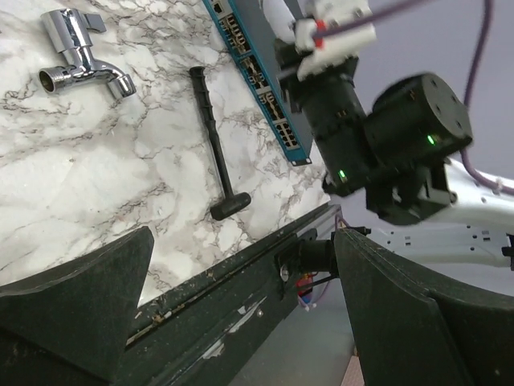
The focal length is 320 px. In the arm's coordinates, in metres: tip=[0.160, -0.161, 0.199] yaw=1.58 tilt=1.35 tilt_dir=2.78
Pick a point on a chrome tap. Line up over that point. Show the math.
Chrome tap: at (67, 26)
Where the gripper would land: (48, 253)
Error right in the picture ≈ -0.029 m (measured parallel to the ground, though from here the point appears right of the landing spot)
Error up in the picture ≈ 0.180 m
Picture right, in the arm's axes = (cos(yaw), sin(yaw)) = (cos(1.58), sin(1.58)) = (-0.009, 1.000)
Picture up, in the arm's axes = (-sin(yaw), cos(yaw)) = (-1.000, -0.009)
Move = error right × picture right + error up × picture up = -0.029 × (-0.009, 1.000) + 0.180 × (-1.000, -0.009) = (-0.180, -0.031) m
Target = tip + move = (0.160, -0.161) + (-0.180, -0.031) = (-0.020, -0.192) m
Distance to move = √((-0.180)² + (-0.031)²) = 0.183 m
Lined up already (within 0.02 m)? 0.183 ≥ 0.02, so no
